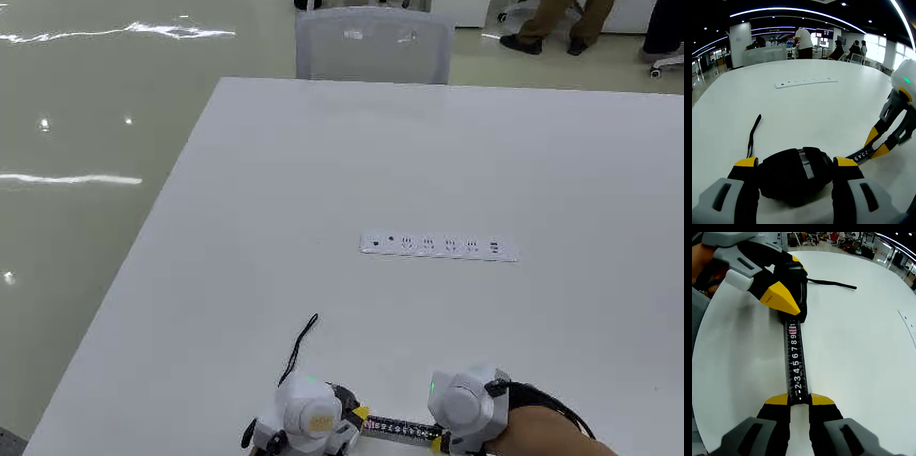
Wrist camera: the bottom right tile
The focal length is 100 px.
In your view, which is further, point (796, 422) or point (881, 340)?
point (881, 340)

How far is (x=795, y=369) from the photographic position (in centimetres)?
12.1

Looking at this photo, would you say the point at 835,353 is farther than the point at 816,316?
No

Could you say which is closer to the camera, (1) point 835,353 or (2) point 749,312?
(1) point 835,353

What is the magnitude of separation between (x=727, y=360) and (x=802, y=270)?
7.03 inches

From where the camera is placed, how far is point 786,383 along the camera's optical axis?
0.420ft

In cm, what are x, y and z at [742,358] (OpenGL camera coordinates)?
(-9.6, -2.2, -14.0)

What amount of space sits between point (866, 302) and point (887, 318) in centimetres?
6.8

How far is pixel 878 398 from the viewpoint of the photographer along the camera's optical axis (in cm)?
11.7

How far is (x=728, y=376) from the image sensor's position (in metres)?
0.125

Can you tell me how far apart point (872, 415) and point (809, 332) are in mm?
173

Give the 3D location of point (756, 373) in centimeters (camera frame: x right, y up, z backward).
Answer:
(-6.7, -4.2, -13.1)

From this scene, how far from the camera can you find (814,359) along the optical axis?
5.64 inches

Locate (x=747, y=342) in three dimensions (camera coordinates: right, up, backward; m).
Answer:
(-0.092, 0.003, -0.151)

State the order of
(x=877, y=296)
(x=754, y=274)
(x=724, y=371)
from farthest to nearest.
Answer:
(x=877, y=296), (x=724, y=371), (x=754, y=274)

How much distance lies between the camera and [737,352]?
14.3 cm

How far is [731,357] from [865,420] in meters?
0.235

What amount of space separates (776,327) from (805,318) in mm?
50

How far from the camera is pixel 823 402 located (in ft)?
0.270

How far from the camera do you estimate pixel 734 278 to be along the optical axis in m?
0.070

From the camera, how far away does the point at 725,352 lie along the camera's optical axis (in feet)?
0.464

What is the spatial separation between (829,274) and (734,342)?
29.8 centimetres

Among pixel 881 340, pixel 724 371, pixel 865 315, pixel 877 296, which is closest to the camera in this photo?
pixel 724 371
